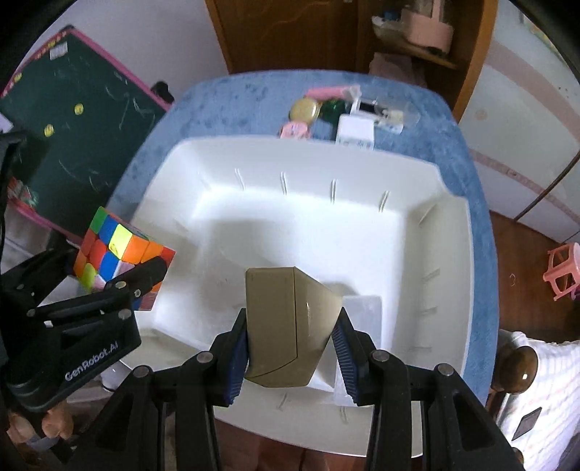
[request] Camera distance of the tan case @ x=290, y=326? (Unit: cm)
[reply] 9.2 cm
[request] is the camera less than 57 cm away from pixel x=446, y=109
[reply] yes
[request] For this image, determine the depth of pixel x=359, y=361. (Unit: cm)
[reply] 7.2 cm
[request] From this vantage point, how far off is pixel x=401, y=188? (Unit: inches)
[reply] 8.1 in
